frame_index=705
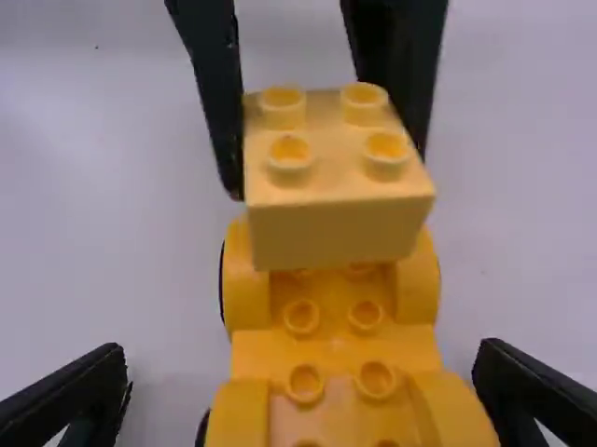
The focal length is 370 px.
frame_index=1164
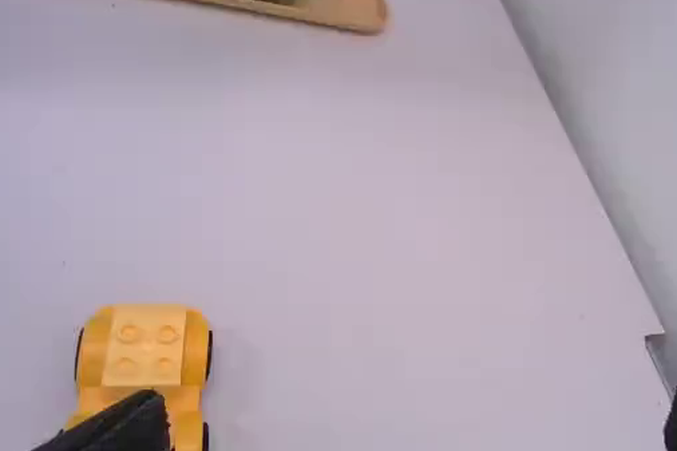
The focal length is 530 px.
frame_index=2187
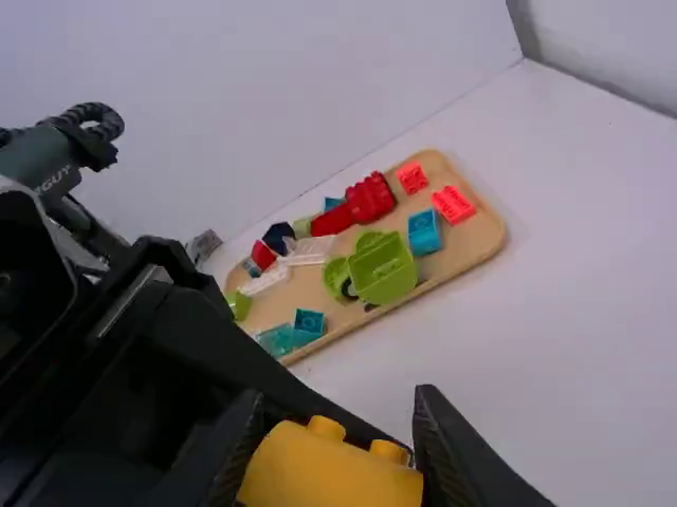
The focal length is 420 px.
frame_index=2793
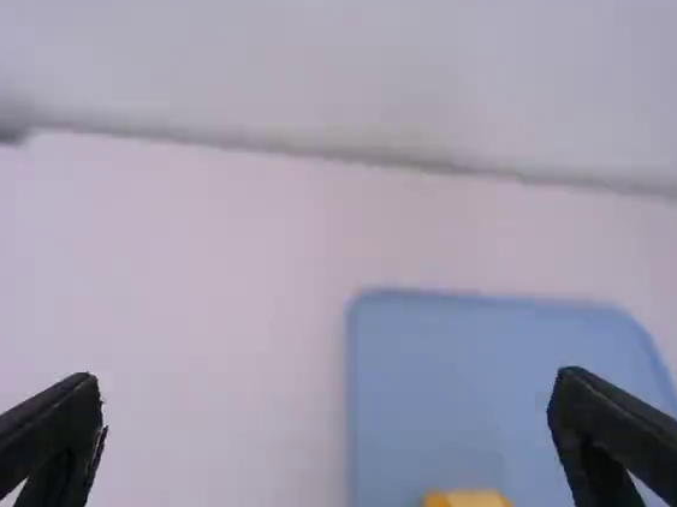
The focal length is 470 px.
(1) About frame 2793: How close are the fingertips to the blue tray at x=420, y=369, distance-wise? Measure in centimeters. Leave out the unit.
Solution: 29.0
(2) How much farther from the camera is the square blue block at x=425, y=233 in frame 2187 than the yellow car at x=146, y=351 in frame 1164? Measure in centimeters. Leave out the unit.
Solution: 21.2
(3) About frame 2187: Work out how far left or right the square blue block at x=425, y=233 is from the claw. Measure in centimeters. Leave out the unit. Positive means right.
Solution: +9.1
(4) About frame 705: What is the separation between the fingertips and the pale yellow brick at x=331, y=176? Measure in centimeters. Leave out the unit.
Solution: 5.4
